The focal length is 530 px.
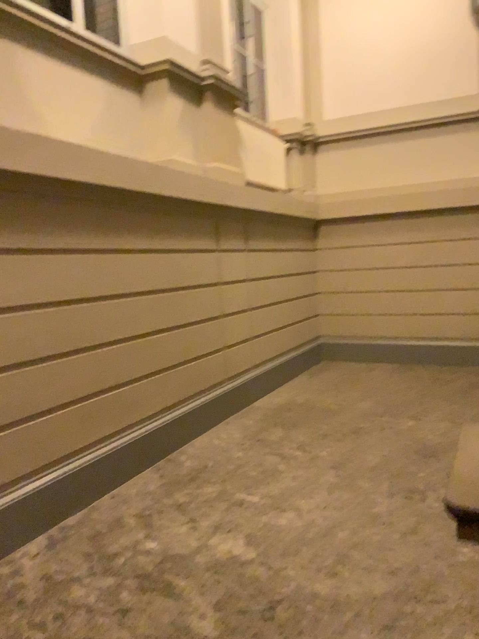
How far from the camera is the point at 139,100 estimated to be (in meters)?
4.38

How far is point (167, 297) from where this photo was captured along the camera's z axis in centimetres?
420

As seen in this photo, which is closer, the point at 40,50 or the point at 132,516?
the point at 132,516

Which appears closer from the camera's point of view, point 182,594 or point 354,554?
point 182,594

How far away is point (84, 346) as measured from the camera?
3.33m

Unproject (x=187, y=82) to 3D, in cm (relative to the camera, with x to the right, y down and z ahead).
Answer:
(-45, -200, 462)

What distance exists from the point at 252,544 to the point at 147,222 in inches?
92.8

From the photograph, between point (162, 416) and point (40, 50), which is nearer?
point (40, 50)

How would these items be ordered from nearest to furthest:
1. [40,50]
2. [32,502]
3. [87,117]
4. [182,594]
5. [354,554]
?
[182,594]
[354,554]
[32,502]
[40,50]
[87,117]

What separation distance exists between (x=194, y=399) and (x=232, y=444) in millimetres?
562

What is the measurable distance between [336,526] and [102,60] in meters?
3.61

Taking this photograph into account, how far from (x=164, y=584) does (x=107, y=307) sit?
1791 millimetres

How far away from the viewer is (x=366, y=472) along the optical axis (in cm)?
349

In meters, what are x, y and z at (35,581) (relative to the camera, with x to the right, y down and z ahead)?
(-0.94, 1.24, 2.45)

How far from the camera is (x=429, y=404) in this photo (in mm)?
4809

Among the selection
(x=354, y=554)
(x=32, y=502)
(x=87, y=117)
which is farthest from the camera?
(x=87, y=117)

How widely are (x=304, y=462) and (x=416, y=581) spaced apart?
148 cm

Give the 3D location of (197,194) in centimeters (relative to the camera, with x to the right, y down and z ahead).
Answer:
(-34, -98, 440)

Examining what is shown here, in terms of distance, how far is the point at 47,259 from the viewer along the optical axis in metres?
3.04

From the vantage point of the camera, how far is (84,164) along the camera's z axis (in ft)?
10.6

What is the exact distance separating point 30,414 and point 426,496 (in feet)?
7.56

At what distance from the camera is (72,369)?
3234mm

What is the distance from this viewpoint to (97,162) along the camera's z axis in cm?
334
